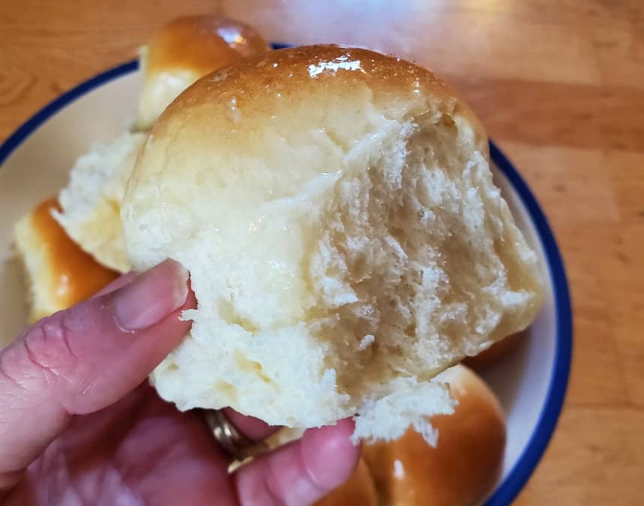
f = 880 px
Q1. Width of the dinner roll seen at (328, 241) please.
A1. Roughly 69 mm.

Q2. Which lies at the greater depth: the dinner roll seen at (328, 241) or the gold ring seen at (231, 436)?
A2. The gold ring.

